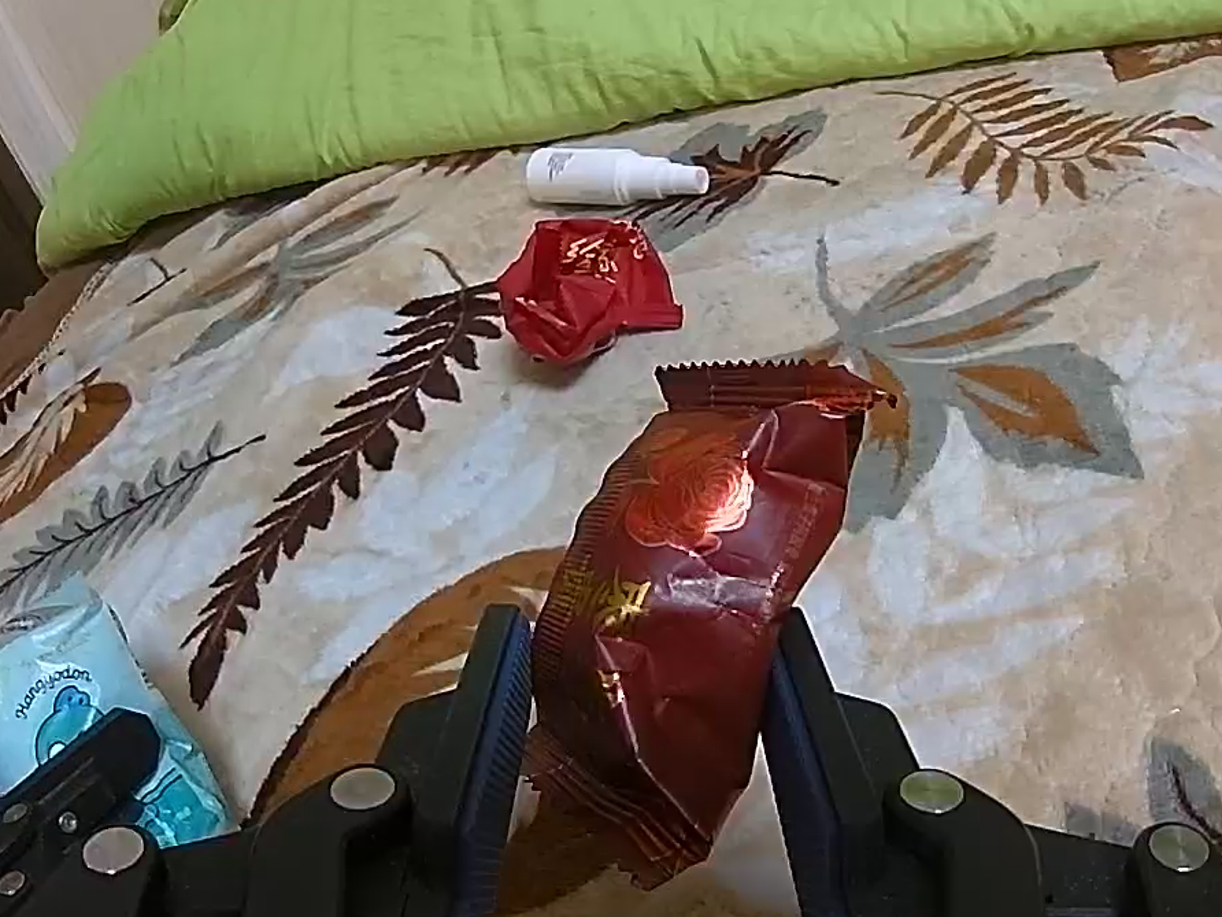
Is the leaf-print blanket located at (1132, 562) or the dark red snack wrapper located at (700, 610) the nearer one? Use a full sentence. Measured from the camera, the closer of the leaf-print blanket located at (1132, 562) and the dark red snack wrapper located at (700, 610) is the dark red snack wrapper.
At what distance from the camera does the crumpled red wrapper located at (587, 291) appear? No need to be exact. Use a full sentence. From where the picture was taken, the crumpled red wrapper located at (587, 291) is about 32 centimeters away.
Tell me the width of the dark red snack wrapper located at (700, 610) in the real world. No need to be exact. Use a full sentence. The dark red snack wrapper located at (700, 610) is roughly 3 centimeters across.
